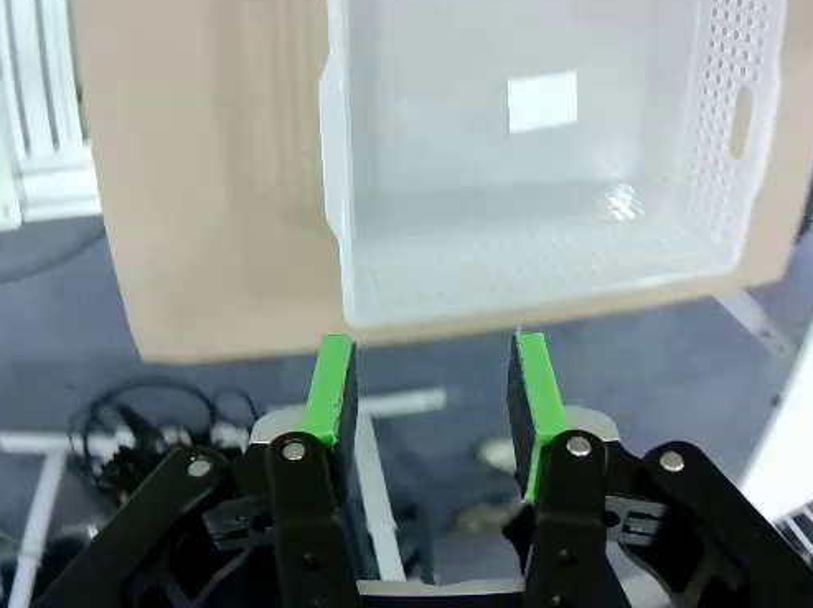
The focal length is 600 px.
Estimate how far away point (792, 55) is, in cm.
42.2
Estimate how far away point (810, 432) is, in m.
0.70
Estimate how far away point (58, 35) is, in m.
0.41
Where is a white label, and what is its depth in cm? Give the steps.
Pixel: (543, 99)
Endpoints: (539, 74), (546, 127)
Apparent span = √((546 − 539)² + (127 − 74)²) = 53 px
Physical span ≈ 3.6 cm
Distance = focal length × physical span ÷ apparent span = 600 × 3.6 ÷ 53 = 40.8 cm
